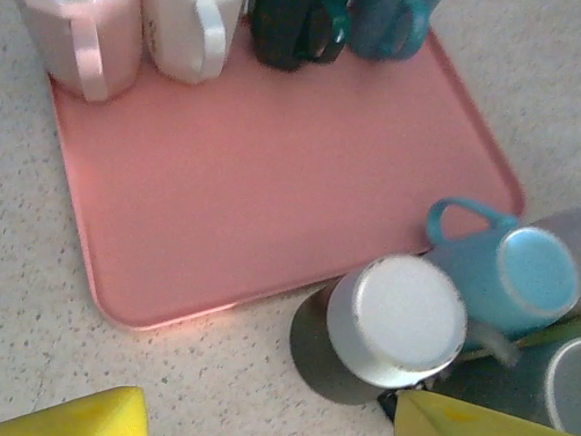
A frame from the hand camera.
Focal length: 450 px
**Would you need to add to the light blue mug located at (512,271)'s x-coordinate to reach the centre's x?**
no

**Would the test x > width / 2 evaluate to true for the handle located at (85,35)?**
no

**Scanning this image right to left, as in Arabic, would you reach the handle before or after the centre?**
after

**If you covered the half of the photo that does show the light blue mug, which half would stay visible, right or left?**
left

